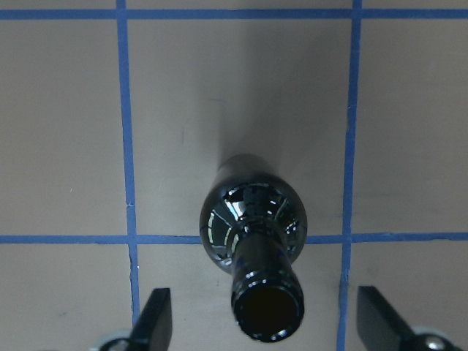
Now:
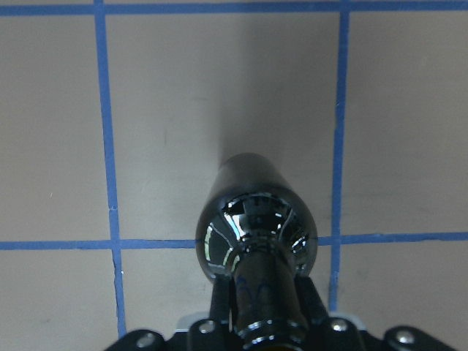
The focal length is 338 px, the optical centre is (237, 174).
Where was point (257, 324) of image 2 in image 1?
moved
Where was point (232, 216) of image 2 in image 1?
moved
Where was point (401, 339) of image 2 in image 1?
on the gripper
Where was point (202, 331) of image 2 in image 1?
on the gripper
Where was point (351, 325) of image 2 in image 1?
on the gripper
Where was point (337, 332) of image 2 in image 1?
on the gripper
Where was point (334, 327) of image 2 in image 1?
on the gripper
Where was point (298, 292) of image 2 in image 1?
on the gripper
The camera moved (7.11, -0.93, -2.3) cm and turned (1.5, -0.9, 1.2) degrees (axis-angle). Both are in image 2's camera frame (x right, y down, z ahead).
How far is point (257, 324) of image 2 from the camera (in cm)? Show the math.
Match in image 1: it moved, so can't triangulate
Depth ≈ 11.7 cm
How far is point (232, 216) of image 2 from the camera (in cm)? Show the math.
Match in image 1: it moved, so can't triangulate
Depth ≈ 18.8 cm
